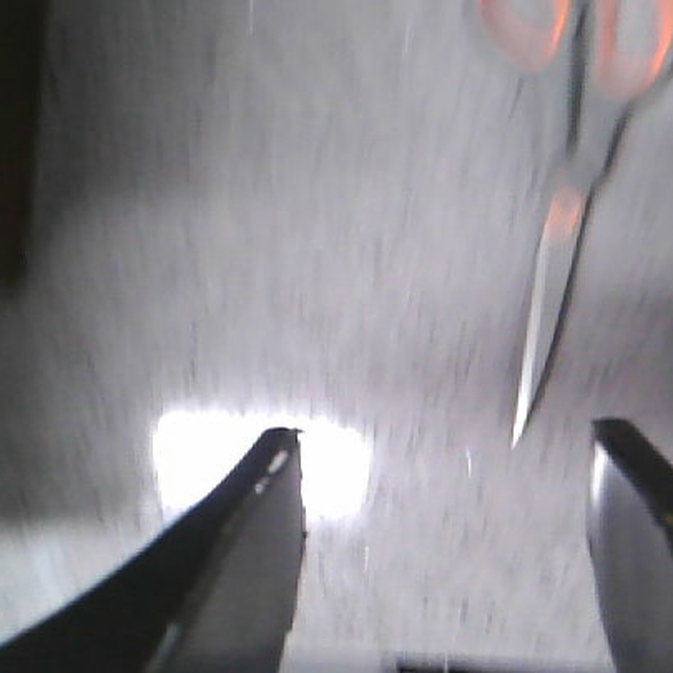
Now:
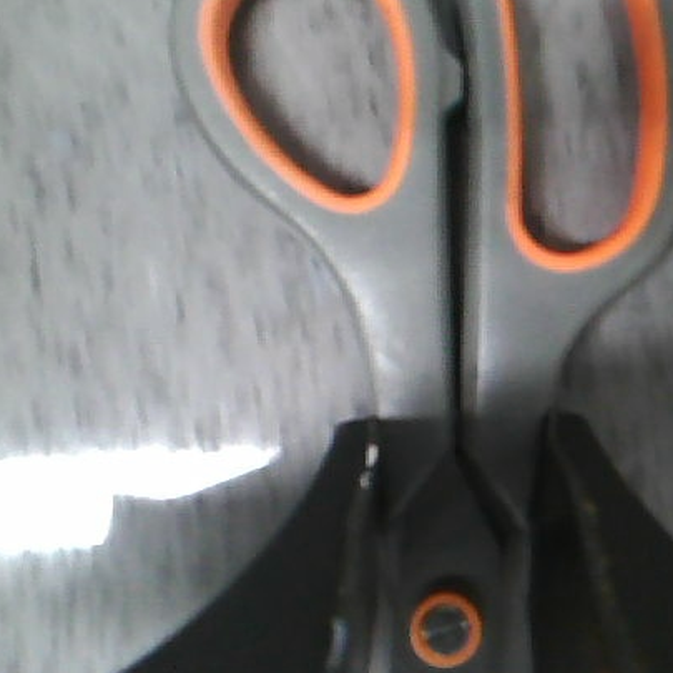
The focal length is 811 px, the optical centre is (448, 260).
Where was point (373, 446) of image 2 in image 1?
on the gripper
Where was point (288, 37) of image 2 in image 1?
[519, 18]
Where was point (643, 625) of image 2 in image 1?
on the gripper
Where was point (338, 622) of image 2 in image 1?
on the gripper
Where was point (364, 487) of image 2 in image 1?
on the gripper
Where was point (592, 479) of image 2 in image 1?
on the gripper
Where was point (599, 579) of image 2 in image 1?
on the gripper
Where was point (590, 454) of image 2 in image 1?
on the gripper
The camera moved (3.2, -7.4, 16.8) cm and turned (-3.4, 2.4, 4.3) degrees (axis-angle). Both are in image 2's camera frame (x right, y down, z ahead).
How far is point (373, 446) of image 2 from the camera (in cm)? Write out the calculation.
Match in image 1: it moves with the camera, so can't triangulate
Depth by eye ≈ 11.0 cm
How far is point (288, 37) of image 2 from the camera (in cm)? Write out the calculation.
Match in image 1: (519, 18)
Lens distortion: small
Without the rotation = (519, 18) rotated by (3.4, -2.4, -4.3) degrees = (465, -38)
Shift in x = 465 - 288 = 177 px
Pixels from centre = 465 - 448 = 17 px
Depth = (focal length × move right - pixels from centre × move ahead) / shift = (811 × 3.2 - 17 × 16.8) / 177 = (2595.2 - 285.6) / 177 = 2309.6 / 177 = 13.0 cm
